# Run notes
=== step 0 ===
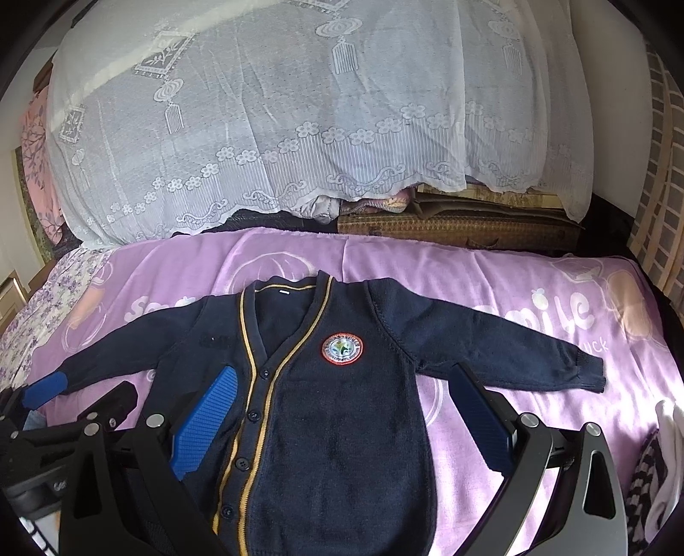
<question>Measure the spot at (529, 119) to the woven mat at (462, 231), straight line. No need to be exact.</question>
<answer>about 33 centimeters</answer>
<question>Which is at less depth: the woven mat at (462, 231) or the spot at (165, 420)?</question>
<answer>the spot at (165, 420)</answer>
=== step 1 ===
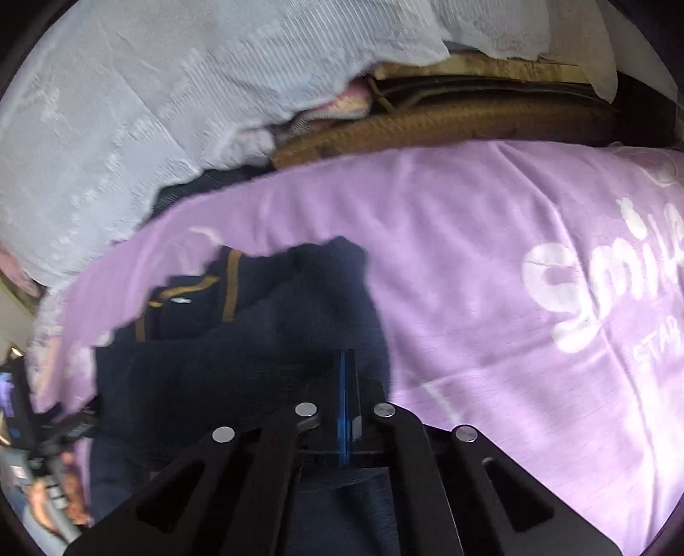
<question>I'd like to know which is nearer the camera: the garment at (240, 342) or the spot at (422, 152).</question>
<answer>the garment at (240, 342)</answer>
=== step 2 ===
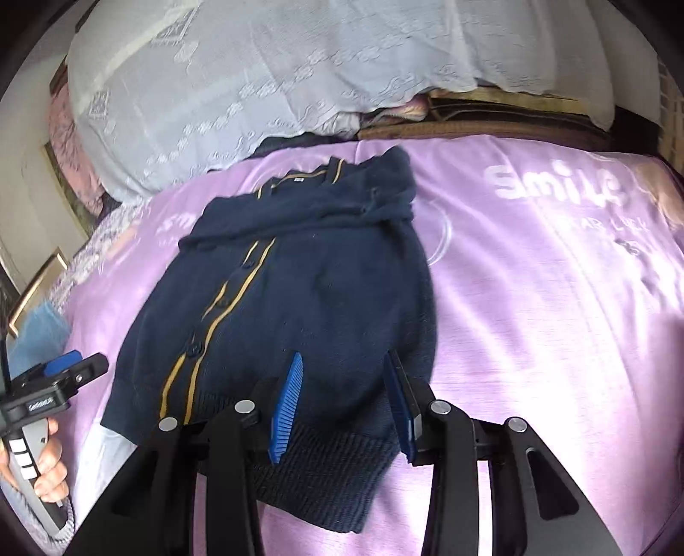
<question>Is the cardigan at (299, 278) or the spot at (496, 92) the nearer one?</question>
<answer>the cardigan at (299, 278)</answer>
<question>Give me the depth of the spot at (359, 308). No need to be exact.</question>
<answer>about 20 centimeters</answer>
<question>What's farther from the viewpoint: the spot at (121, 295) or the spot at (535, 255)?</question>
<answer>the spot at (121, 295)</answer>
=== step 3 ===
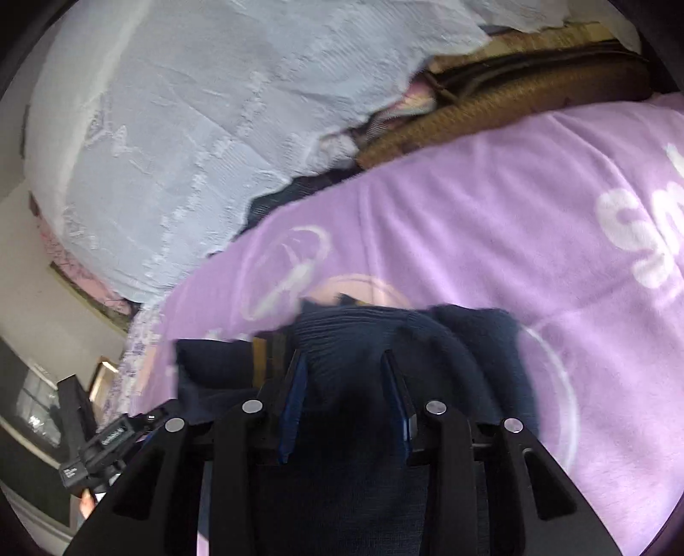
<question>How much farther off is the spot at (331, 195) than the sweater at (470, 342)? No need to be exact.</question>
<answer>about 21 centimeters</answer>
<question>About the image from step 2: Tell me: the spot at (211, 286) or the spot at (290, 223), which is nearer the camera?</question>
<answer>the spot at (211, 286)</answer>
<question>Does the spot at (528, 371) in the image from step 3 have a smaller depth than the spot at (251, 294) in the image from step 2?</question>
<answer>yep</answer>
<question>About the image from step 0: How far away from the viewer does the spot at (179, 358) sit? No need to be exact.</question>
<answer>about 30 centimeters</answer>
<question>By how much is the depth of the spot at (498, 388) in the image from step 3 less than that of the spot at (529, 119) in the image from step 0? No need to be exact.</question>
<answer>28 centimeters</answer>
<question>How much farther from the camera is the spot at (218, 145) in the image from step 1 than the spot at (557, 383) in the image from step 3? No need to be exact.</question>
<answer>26 centimeters</answer>
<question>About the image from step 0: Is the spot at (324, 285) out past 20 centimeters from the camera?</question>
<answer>yep</answer>
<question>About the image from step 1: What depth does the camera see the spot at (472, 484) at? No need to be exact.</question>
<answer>about 5 centimeters</answer>
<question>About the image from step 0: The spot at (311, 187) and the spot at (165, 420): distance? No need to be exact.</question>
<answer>about 58 centimeters</answer>
